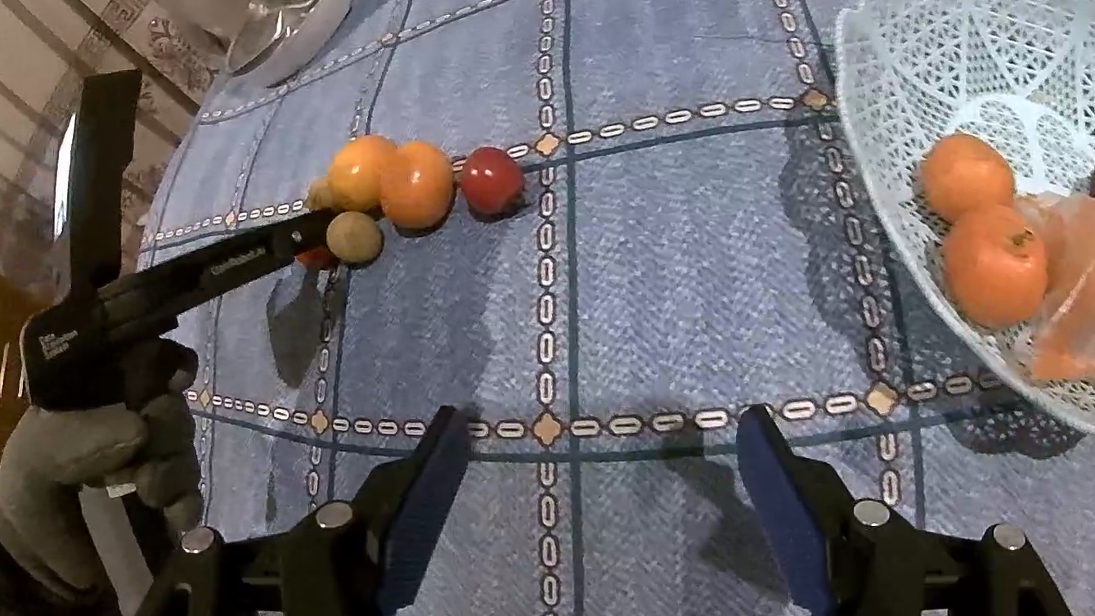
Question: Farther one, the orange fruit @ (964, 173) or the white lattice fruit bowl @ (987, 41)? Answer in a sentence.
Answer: My answer is the white lattice fruit bowl.

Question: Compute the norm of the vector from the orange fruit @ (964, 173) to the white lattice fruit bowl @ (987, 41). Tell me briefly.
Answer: Around 10.2 centimetres, point to point.

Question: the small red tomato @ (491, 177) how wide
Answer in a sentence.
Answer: My estimate is 2.7 centimetres.

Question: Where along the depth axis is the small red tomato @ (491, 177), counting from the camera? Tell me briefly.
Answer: Depth: 21.0 centimetres.

